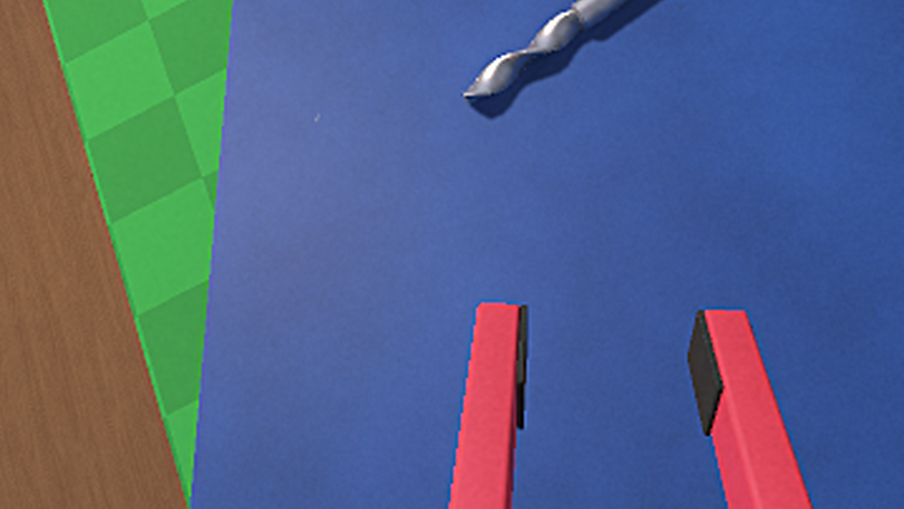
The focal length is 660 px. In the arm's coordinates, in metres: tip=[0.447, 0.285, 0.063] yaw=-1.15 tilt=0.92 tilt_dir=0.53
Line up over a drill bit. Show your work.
Drill bit: pixel (575, 21)
Going straight down, the gripper lands at: (618, 376)
Error right in the image: about -0.012 m
Error up in the image: about 0.101 m
Image right, in the arm's axes = (cos(yaw), sin(yaw)) = (cos(-1.15), sin(-1.15)) = (0.408, -0.913)
Image up, in the arm's axes = (-sin(yaw), cos(yaw)) = (0.913, 0.408)
Move = error right * image right + error up * image up = -0.012 * (0.408, -0.913) + 0.101 * (0.913, 0.408) = (0.087, 0.052) m
New position = tip + move = (0.447, 0.285) + (0.087, 0.052) = (0.534, 0.337) m
Distance to move = sqrt(0.087^2 + 0.052^2) = 0.101 m
Lined up before moving (within 0.02 m)? 0.101 >= 0.02, so no
